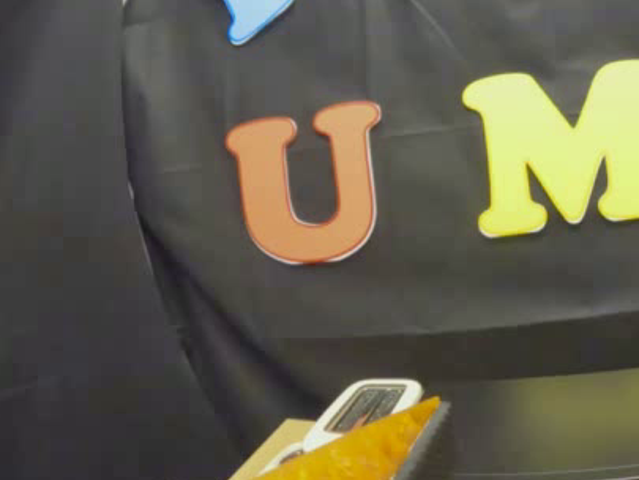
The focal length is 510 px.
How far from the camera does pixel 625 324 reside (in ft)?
2.328

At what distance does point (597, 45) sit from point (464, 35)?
0.753 feet

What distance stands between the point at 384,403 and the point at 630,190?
0.542 metres

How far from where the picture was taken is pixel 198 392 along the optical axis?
1.118 m

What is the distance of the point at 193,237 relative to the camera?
1065 millimetres

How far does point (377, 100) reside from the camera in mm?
866

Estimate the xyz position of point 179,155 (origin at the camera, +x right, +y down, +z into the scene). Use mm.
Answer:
(-324, -189, 1067)

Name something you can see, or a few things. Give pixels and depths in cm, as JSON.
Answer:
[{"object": "black boxy toaster oven", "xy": [571, 476], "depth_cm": 37.8}]

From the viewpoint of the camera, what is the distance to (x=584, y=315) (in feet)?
2.425

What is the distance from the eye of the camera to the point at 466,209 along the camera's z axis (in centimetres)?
81.4

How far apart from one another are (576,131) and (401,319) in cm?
47.6

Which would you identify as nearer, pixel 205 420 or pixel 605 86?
pixel 605 86

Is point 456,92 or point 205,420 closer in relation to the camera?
point 456,92

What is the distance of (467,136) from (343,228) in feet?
0.936

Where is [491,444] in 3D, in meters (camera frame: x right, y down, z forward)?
(0.156, 0.248, 0.475)

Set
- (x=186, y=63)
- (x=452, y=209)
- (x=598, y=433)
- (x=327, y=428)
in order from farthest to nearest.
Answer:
1. (x=186, y=63)
2. (x=452, y=209)
3. (x=327, y=428)
4. (x=598, y=433)

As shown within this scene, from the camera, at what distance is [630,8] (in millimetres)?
645

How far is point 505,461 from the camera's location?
43.4 cm
